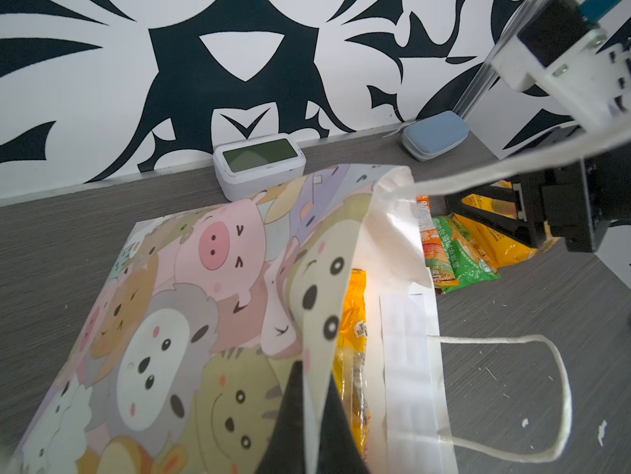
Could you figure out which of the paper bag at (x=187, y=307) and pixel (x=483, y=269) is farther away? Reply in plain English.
When the paper bag at (x=187, y=307) and pixel (x=483, y=269) are compared by camera distance, the farther is pixel (x=483, y=269).

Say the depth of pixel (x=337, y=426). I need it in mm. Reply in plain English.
The camera sees pixel (x=337, y=426) at a depth of 67 mm.

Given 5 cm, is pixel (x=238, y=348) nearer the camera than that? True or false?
False.

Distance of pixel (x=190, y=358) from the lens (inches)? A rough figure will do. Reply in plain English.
Pixel (x=190, y=358) has a depth from the camera of 5 in.

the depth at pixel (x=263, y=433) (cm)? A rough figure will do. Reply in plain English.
The camera sees pixel (x=263, y=433) at a depth of 10 cm.

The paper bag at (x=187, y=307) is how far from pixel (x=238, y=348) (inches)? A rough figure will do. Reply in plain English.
distance from pixel (x=238, y=348) to the paper bag at (x=187, y=307) is roughly 2 in

